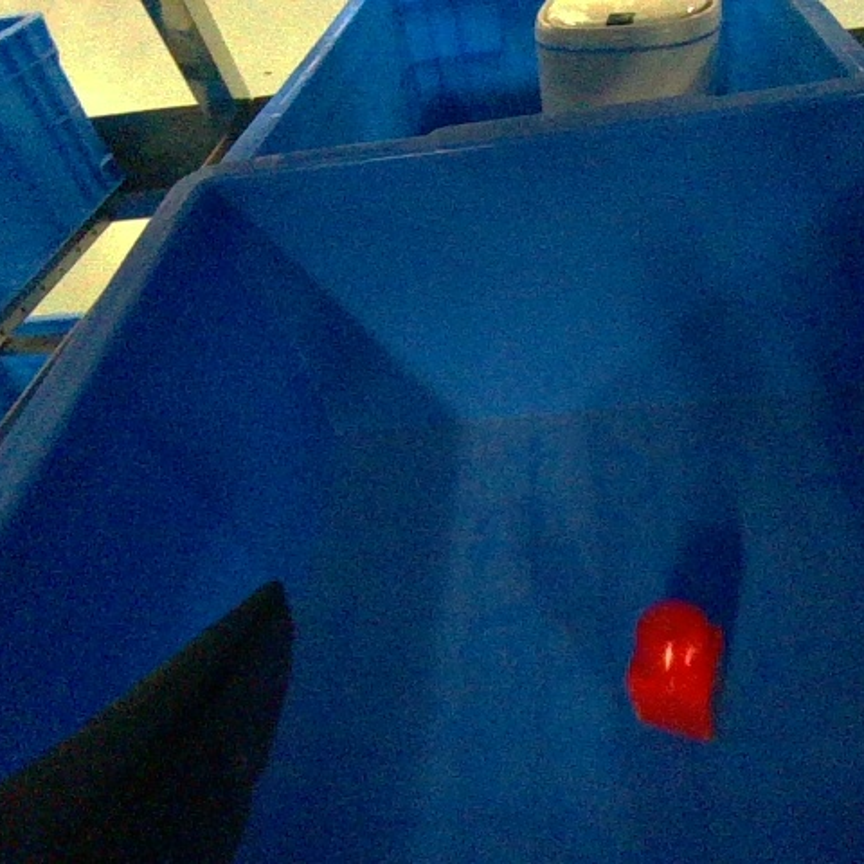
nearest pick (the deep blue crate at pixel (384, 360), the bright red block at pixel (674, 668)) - The bright red block
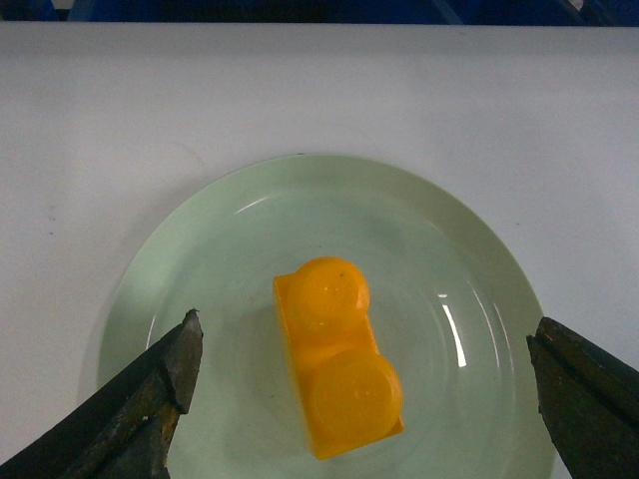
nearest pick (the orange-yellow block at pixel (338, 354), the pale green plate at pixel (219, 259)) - The orange-yellow block
